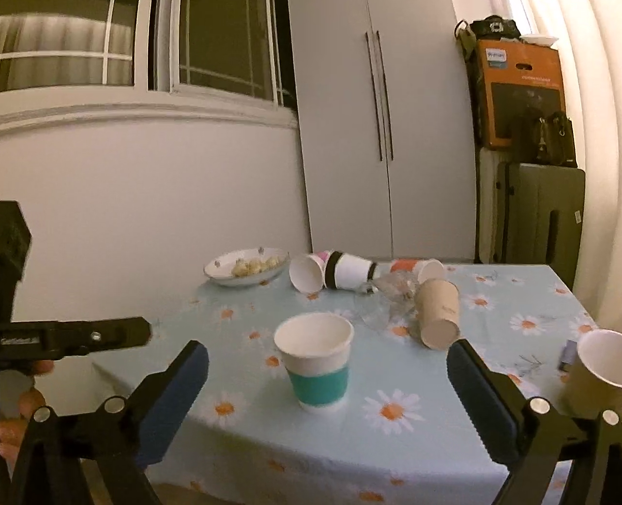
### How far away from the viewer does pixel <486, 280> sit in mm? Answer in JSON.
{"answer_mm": 509}

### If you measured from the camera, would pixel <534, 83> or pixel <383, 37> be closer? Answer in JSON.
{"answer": "pixel <534, 83>"}

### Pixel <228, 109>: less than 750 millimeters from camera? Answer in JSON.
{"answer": false}

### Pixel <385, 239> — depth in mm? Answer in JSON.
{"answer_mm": 1724}

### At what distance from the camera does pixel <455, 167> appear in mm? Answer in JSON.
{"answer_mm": 1438}

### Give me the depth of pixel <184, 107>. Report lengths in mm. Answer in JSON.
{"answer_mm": 869}

